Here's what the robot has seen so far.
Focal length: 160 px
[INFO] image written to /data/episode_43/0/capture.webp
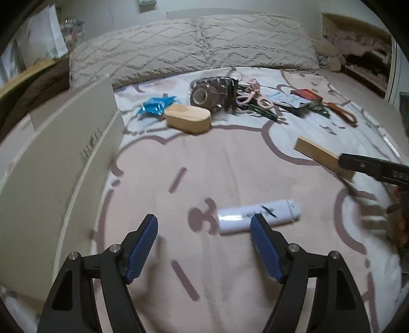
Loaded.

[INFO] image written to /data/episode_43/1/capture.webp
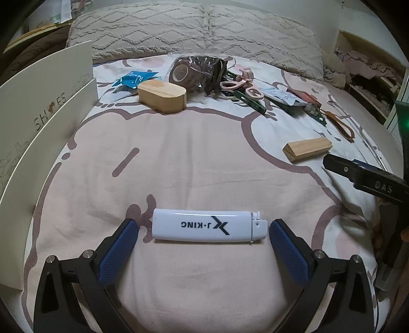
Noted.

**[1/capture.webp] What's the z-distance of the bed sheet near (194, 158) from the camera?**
13.4 cm.

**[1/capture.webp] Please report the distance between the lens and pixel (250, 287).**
7.5 cm.

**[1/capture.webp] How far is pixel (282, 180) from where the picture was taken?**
12.7 cm.

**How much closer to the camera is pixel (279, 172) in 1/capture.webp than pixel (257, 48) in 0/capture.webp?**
37.9 cm.

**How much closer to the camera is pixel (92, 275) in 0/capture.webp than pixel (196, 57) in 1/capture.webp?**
13.3 cm.

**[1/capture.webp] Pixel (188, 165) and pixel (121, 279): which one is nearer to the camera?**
Pixel (121, 279).

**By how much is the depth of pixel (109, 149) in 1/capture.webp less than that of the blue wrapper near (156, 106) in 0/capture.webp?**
13.2 cm.

